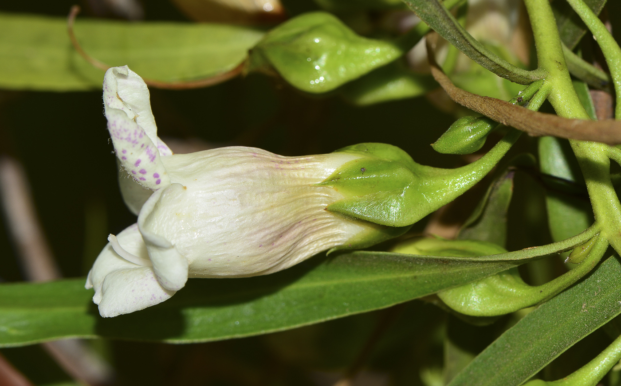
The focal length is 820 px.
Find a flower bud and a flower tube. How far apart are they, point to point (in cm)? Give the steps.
Flower bud: pixel (464, 136), depth ~ 6.8 cm
Flower tube: pixel (210, 210), depth ~ 6.8 cm
Offset across the image ~ 2.2 cm
Depth offset = 6.8 - 6.8 = 0.0 cm
Distance = sqrt(offset across the image**2 + depth offset**2) = sqrt(2.2**2 + 0.0**2) = 2.2 cm
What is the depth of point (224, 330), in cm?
8.0
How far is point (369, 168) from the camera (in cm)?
7.1
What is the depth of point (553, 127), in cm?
6.1
